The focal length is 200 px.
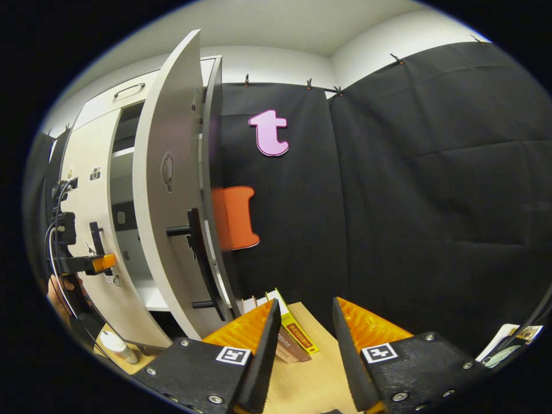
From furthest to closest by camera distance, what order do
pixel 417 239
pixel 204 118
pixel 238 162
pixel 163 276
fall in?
1. pixel 238 162
2. pixel 417 239
3. pixel 204 118
4. pixel 163 276

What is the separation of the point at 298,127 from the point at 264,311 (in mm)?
499

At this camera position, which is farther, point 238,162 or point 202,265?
point 238,162

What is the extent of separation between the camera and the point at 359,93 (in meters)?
0.40

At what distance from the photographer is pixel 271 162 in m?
0.46

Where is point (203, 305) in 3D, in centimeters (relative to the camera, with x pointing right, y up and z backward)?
(-4.4, -6.2, -9.0)

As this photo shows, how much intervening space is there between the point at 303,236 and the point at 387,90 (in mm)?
465

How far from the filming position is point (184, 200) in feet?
0.41

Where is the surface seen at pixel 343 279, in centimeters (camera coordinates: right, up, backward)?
(19.1, -24.0, -48.8)

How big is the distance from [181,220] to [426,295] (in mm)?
439

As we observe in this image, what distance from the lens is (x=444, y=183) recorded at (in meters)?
0.23

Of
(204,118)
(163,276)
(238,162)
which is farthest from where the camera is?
(238,162)

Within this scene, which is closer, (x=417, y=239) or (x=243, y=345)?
(x=243, y=345)

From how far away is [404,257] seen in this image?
322mm

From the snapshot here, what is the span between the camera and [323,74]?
2.728 ft

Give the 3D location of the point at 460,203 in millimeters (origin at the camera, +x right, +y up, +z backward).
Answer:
(303, 11, -205)

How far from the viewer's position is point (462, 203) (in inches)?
7.94

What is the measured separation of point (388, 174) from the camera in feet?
1.17

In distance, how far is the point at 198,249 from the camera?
8.5 centimetres

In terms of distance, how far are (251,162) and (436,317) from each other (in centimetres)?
58.8

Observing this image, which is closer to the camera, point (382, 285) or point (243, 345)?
point (243, 345)

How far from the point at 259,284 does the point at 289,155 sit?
38.3 centimetres

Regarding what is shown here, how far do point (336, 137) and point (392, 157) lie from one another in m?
0.21
